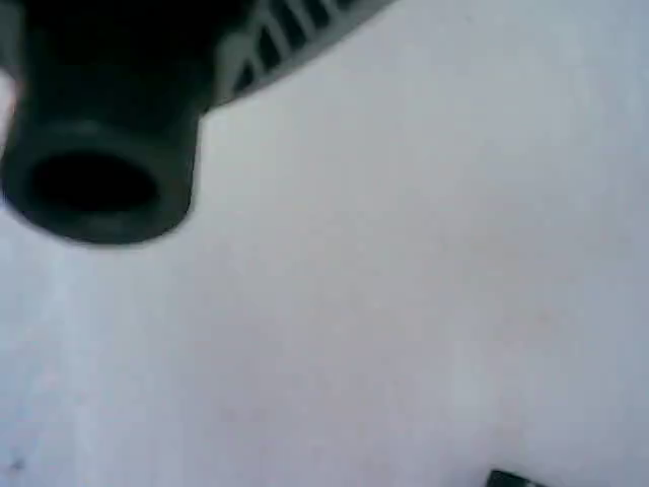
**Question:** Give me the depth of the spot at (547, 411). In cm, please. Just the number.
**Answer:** 21.0

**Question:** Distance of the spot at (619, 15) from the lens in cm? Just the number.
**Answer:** 18.9

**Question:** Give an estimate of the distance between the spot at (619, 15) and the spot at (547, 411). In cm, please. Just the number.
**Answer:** 17.3

